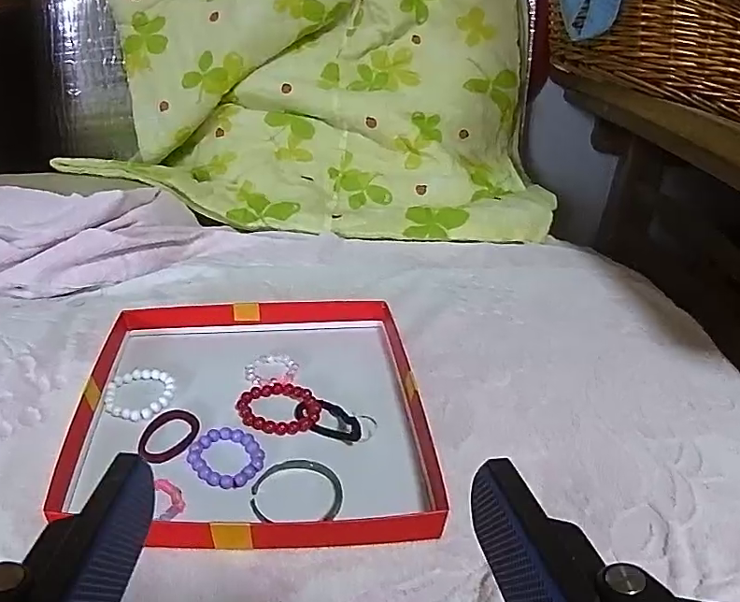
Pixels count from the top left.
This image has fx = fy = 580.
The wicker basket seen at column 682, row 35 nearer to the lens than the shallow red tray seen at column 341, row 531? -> No
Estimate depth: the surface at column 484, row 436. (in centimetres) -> That's 45.4 cm.
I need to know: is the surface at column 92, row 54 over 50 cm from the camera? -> Yes
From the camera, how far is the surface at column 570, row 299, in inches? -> That's 26.7 in.
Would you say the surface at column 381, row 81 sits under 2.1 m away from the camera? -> Yes
